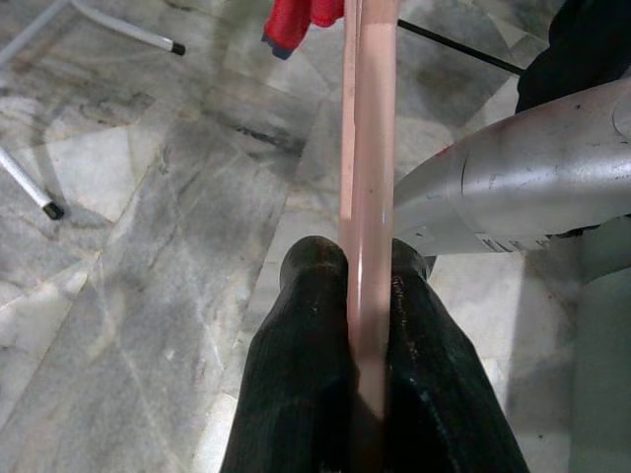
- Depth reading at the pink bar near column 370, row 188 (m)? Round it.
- 0.07m
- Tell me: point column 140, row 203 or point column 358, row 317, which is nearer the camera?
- Point column 358, row 317
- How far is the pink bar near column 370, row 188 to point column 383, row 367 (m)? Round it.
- 0.03m
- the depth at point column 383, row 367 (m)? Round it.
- 0.06m
